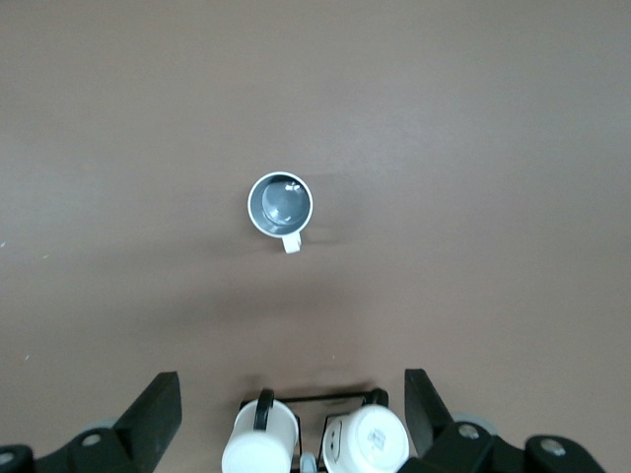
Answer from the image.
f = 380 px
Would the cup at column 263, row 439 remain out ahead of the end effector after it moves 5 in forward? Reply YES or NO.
YES
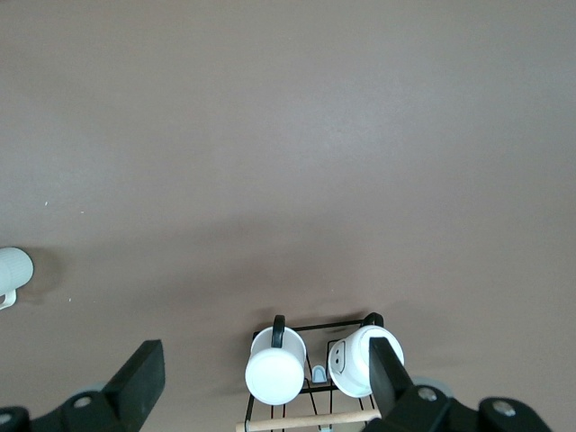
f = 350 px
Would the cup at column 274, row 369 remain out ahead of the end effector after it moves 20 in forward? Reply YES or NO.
NO
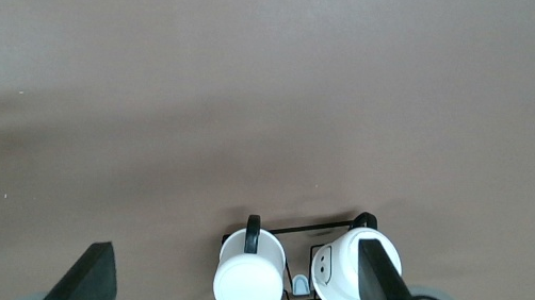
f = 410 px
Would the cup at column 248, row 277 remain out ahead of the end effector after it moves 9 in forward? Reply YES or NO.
YES
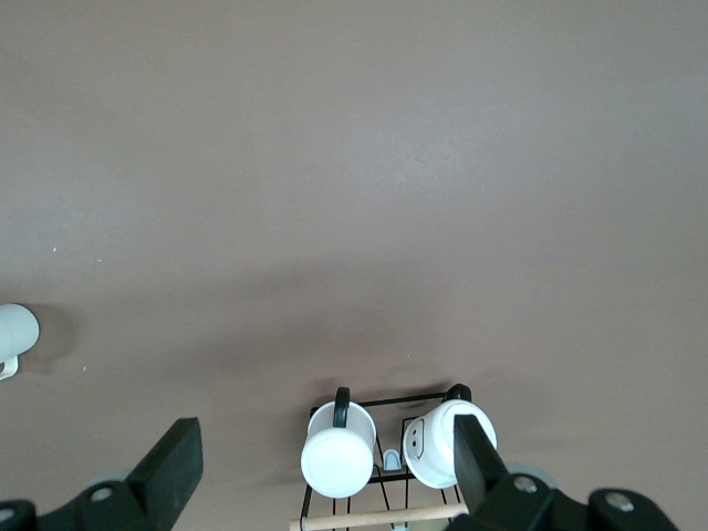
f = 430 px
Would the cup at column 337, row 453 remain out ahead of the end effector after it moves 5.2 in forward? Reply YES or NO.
YES
